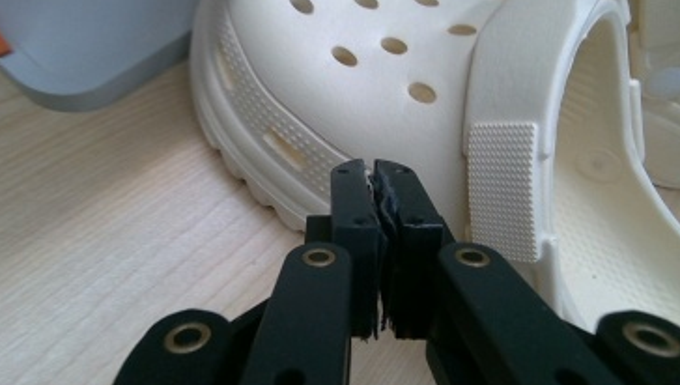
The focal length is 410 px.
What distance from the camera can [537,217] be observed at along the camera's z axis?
10.4 centimetres

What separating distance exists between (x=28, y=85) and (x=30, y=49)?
1.9 centimetres

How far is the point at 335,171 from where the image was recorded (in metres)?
0.101

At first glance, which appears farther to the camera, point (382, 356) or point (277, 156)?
point (382, 356)

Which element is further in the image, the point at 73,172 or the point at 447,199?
the point at 73,172

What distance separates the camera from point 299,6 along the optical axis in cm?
13.1

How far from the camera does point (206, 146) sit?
0.555ft

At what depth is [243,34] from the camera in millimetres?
135

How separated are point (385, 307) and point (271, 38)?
0.305 ft

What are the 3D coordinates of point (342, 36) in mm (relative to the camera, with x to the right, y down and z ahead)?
(1, -52, 134)

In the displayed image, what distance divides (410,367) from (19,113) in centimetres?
18.2

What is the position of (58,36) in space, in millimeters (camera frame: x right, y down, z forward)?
(-115, -64, 160)

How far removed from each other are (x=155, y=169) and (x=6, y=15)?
3.42 inches

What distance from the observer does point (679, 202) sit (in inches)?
9.62

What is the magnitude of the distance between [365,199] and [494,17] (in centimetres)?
7.3

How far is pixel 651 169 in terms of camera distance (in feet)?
0.781

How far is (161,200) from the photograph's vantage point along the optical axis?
0.155 m

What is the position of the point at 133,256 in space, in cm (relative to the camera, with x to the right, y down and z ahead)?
(-7.5, 2.4, 14.5)

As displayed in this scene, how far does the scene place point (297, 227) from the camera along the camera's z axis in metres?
0.160

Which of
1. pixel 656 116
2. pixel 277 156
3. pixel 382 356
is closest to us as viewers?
pixel 277 156

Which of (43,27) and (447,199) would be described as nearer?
(447,199)

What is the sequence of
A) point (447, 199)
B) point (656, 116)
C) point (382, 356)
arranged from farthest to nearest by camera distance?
point (656, 116), point (382, 356), point (447, 199)
